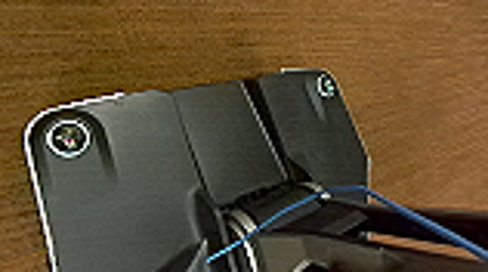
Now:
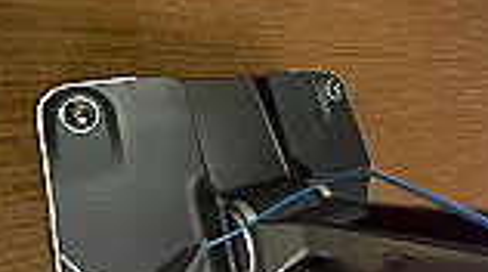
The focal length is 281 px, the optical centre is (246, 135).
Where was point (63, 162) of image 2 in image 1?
[54, 188]
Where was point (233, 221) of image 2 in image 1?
[233, 233]
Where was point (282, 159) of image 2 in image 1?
[279, 163]
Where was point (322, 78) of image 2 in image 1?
[313, 76]
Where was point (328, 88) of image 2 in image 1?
[320, 85]
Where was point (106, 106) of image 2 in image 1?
[94, 126]
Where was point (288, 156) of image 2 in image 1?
[285, 159]
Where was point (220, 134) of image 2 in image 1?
[214, 143]
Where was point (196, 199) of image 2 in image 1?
[194, 213]
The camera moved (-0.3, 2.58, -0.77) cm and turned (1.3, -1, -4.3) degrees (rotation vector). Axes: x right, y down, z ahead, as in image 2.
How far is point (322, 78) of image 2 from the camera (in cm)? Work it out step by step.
Match in image 1: (313, 76)
Lens distortion: small
Corrected for the turn = (313, 76) rotated by (-1.3, 1, 4.3) degrees = (322, 88)
Shift in y = 88 − 78 = 10 px
Pixels from centre = 88 − 135 = -47 px
Depth = (focal length × move down − pixels from centre × move ahead) ÷ shift = (281 × 2.58 − (-47) × (-0.77)) ÷ 10 = (724.98 − 36.19) ÷ 10 = 688.79 ÷ 10 = 68.9 cm
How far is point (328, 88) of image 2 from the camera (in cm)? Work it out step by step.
Match in image 1: (320, 85)
Lens distortion: small
Corrected for the turn = (320, 85) rotated by (-1.3, 1, 4.3) degrees = (328, 97)
Shift in y = 97 − 88 = 9 px, too small to triangulate
Estimated depth ≈ 69.0 cm
